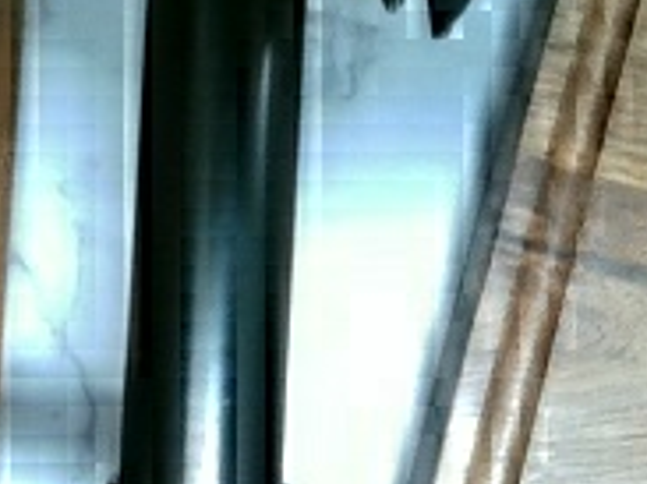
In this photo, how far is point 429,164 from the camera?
214 mm

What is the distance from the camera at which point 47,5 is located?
8.42 inches

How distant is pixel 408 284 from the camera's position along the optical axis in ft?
0.70

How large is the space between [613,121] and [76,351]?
0.11 m

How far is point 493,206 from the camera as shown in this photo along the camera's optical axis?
0.703ft

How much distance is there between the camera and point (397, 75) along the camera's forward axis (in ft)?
0.70

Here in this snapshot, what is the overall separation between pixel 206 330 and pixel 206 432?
11 mm

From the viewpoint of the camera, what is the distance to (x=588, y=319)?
0.700 ft

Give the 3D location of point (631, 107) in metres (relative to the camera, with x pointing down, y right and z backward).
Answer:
(-0.026, 0.058, -0.215)

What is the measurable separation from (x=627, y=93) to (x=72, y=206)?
110 millimetres

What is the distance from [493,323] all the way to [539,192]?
0.087ft

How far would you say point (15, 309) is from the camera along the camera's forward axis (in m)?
0.21

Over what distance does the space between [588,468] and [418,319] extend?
0.135 ft

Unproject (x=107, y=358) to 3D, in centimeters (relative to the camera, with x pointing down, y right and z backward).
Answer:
(2.3, -4.2, -21.3)

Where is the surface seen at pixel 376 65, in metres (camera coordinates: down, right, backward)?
(-0.035, 0.010, -0.215)

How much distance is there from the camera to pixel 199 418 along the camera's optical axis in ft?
0.37

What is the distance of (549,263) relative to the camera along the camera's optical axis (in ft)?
0.70

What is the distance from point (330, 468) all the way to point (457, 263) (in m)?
0.05
